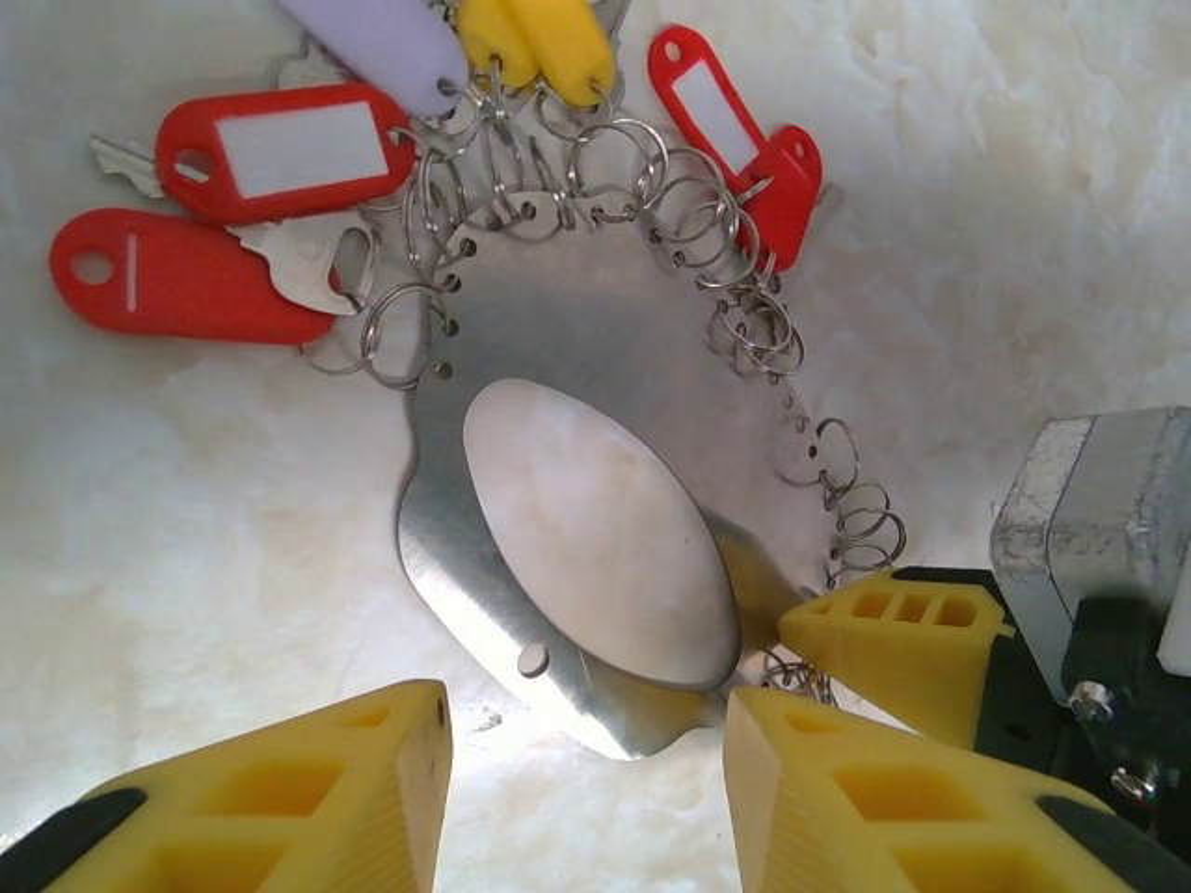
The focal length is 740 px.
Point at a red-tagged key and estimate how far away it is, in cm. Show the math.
Location: (134, 270)
Endpoints: (187, 337), (199, 225)
Span in the image = sqrt((199 - 187)**2 + (337 - 225)**2) = 113 px
Real span ~ 2.1 cm
Depth = focal length * real span / span in the image = 740 * 2.1 / 113 = 13.8 cm
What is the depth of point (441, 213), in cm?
16.4
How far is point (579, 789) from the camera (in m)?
0.194
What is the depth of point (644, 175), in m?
0.193
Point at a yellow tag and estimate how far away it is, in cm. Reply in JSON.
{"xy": [490, 36], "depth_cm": 16.2}
